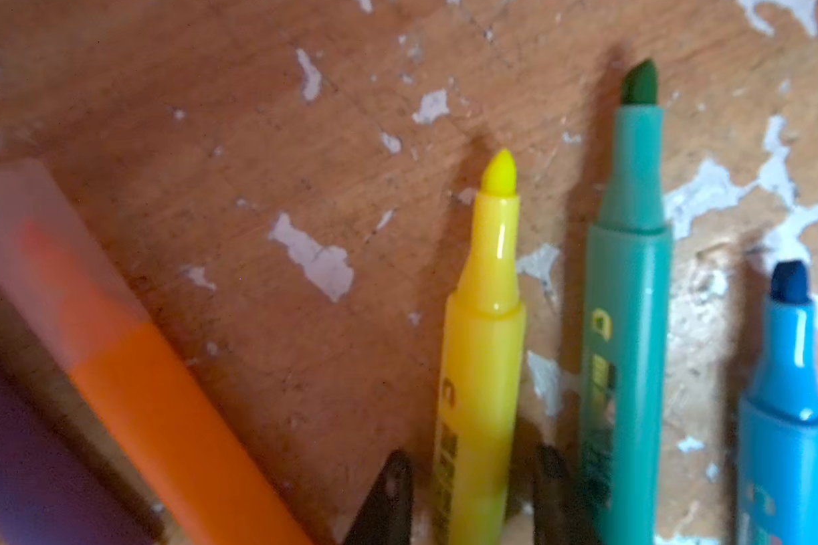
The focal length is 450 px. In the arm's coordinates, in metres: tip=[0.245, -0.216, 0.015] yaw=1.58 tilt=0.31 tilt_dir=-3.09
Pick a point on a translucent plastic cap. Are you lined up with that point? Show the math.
Translucent plastic cap: at (35, 241)
Spot straight below the gripper: (461, 473)
Gap right in the image ~ -0.077 m
Gap up in the image ~ 0.049 m
Image right, in the arm's axes = (cos(yaw), sin(yaw)) = (cos(1.58), sin(1.58)) = (-0.009, 1.000)
Image up, in the arm's axes = (-sin(yaw), cos(yaw)) = (-1.000, -0.009)
Move = gap right * image right + gap up * image up = -0.077 * (-0.009, 1.000) + 0.049 * (-1.000, -0.009) = (-0.048, -0.077) m
Goal = tip + move = (0.245, -0.216) + (-0.048, -0.077) = (0.197, -0.293) m
Length of the move = sqrt((-0.048)**2 + (-0.077)**2) = 0.091 m
Lined up (within 0.02 m)? 0.091 >= 0.02, so no
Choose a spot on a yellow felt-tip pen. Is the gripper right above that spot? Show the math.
Yellow felt-tip pen: at (480, 360)
Spot straight below the gripper: (461, 473)
Gap right in the image ~ 0.004 m
Gap up in the image ~ 0.029 m
Image right, in the arm's axes = (cos(yaw), sin(yaw)) = (cos(1.58), sin(1.58)) = (-0.009, 1.000)
Image up, in the arm's axes = (-sin(yaw), cos(yaw)) = (-1.000, -0.009)
Move = gap right * image right + gap up * image up = 0.004 * (-0.009, 1.000) + 0.029 * (-1.000, -0.009) = (-0.029, 0.004) m
Goal = tip + move = (0.245, -0.216) + (-0.029, 0.004) = (0.216, -0.212) m
Length of the move = sqrt((-0.029)**2 + 0.004**2) = 0.029 m
Lined up (within 0.02 m)? 0.029 >= 0.02, so no
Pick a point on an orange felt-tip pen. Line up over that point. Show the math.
Orange felt-tip pen: at (184, 429)
Spot straight below the gripper: (461, 473)
Gap right in the image ~ -0.054 m
Gap up in the image ~ 0.013 m
Image right, in the arm's axes = (cos(yaw), sin(yaw)) = (cos(1.58), sin(1.58)) = (-0.009, 1.000)
Image up, in the arm's axes = (-sin(yaw), cos(yaw)) = (-1.000, -0.009)
Move = gap right * image right + gap up * image up = -0.054 * (-0.009, 1.000) + 0.013 * (-1.000, -0.009) = (-0.013, -0.054) m
Goal = tip + move = (0.245, -0.216) + (-0.013, -0.054) = (0.232, -0.270) m
Length of the move = sqrt((-0.013)**2 + (-0.054)**2) = 0.056 m
Lined up to begin with (within 0.02 m)? 0.056 >= 0.02, so no
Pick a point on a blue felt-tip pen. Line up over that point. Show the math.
Blue felt-tip pen: at (784, 455)
Spot straight below the gripper: (461, 473)
Gap right in the image ~ 0.059 m
Gap up in the image ~ 0.011 m
Image right, in the arm's axes = (cos(yaw), sin(yaw)) = (cos(1.58), sin(1.58)) = (-0.009, 1.000)
Image up, in the arm's axes = (-sin(yaw), cos(yaw)) = (-1.000, -0.009)
Move = gap right * image right + gap up * image up = 0.059 * (-0.009, 1.000) + 0.011 * (-1.000, -0.009) = (-0.012, 0.059) m
Goal = tip + move = (0.245, -0.216) + (-0.012, 0.059) = (0.233, -0.157) m
Length of the move = sqrt((-0.012)**2 + 0.059**2) = 0.060 m
Lined up to begin with (within 0.02 m)? 0.060 >= 0.02, so no
